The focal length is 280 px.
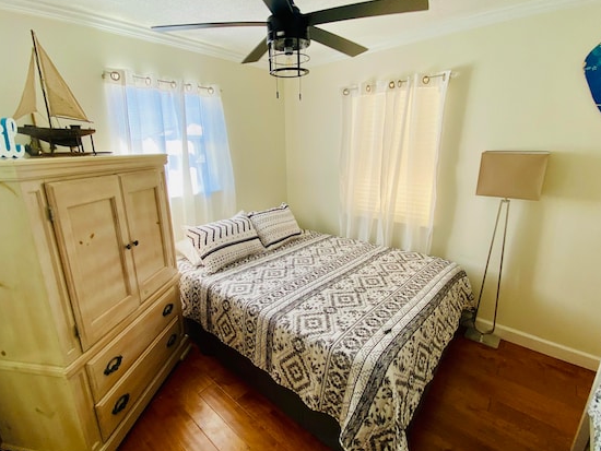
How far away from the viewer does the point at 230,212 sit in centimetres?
278

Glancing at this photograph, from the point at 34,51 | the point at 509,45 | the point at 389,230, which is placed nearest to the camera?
the point at 34,51

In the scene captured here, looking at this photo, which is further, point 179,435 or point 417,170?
point 417,170

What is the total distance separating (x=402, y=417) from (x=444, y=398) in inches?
27.7

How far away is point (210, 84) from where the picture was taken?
2465mm

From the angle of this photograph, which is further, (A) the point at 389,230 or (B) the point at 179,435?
(A) the point at 389,230

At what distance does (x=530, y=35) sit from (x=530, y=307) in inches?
74.5

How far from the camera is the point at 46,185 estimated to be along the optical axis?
1.05 meters

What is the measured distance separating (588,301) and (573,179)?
84 cm

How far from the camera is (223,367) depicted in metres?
2.04

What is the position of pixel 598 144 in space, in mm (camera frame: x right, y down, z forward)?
(1821, -498, 1779)

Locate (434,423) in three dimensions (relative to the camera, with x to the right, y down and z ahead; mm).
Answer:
(751, 1110, 1648)

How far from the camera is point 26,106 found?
127 centimetres

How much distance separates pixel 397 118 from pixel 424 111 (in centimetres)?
21

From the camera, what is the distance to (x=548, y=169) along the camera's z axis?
1.94m

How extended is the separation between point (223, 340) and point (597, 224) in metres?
2.51

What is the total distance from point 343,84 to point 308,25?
1.58m

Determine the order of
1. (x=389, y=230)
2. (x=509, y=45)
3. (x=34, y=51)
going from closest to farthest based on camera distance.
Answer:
(x=34, y=51)
(x=509, y=45)
(x=389, y=230)

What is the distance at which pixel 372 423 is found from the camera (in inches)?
49.0

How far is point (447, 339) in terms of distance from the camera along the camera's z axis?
1799 millimetres

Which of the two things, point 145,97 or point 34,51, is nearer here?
point 34,51

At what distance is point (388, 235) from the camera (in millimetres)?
2683

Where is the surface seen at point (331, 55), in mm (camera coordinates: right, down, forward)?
(292, -1618, 2669)
